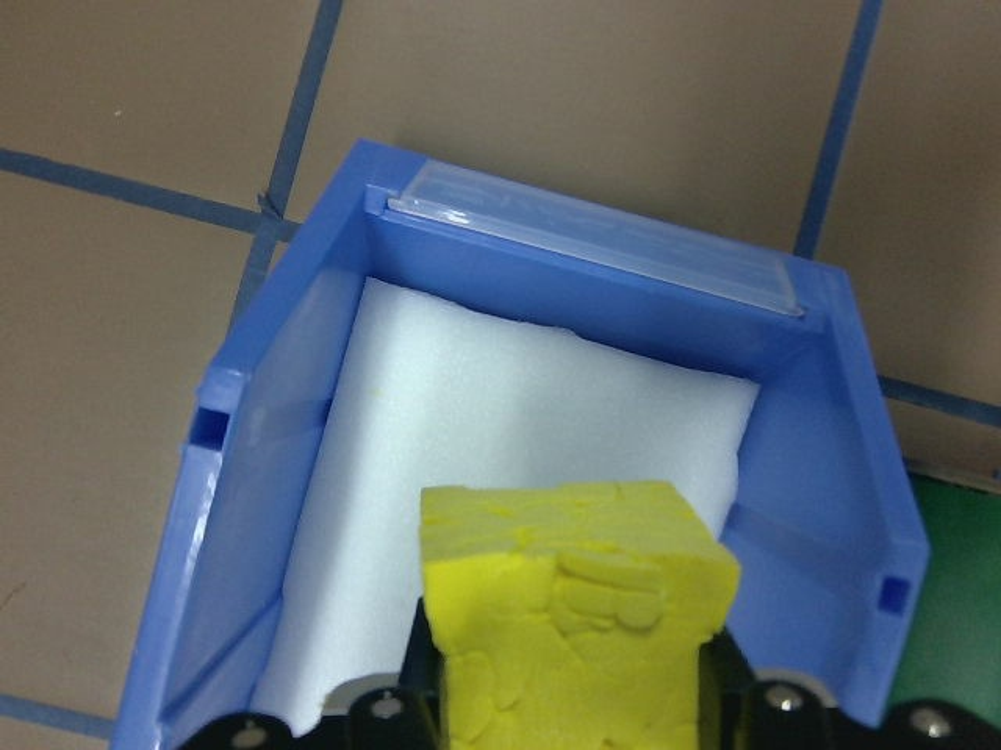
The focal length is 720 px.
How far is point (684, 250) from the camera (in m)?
0.270
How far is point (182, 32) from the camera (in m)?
0.320
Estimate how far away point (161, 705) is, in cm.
19.3
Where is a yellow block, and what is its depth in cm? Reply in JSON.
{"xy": [570, 608], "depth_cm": 13.2}
